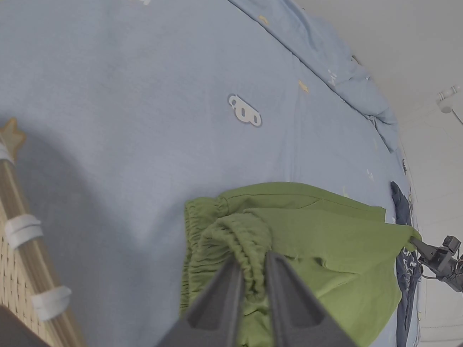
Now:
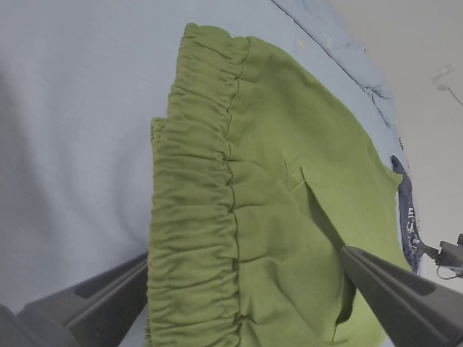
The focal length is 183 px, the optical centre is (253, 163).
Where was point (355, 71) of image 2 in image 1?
[358, 102]
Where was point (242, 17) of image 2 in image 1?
[251, 74]
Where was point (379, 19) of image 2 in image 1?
[386, 40]
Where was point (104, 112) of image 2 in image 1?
[147, 195]
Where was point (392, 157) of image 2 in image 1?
[392, 183]
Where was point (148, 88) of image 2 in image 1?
[177, 171]
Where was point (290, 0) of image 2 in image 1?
[297, 38]
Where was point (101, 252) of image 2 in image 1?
[154, 292]
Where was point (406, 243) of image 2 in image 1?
[401, 266]
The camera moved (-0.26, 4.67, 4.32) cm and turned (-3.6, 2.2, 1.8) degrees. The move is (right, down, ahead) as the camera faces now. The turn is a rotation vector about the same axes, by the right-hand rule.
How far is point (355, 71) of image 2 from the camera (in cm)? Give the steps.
Match in image 1: (358, 102)
Lens distortion: too large to triangulate
Depth ≈ 50.7 cm
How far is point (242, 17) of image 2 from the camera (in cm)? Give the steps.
Match in image 1: (251, 74)
Lens distortion: too large to triangulate
Depth ≈ 20.4 cm
